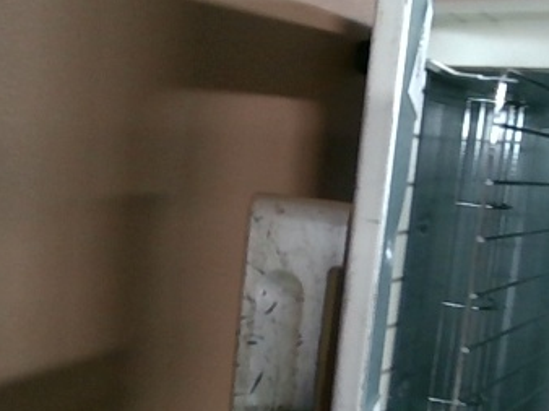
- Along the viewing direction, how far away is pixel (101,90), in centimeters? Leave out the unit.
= 21.5
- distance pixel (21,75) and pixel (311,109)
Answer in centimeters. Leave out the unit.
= 14.2
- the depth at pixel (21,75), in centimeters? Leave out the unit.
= 19.5
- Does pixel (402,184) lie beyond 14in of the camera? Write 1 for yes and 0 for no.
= 0
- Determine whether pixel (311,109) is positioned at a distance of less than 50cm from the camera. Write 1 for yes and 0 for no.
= 1
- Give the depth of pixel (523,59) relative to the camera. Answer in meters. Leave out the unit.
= 0.247
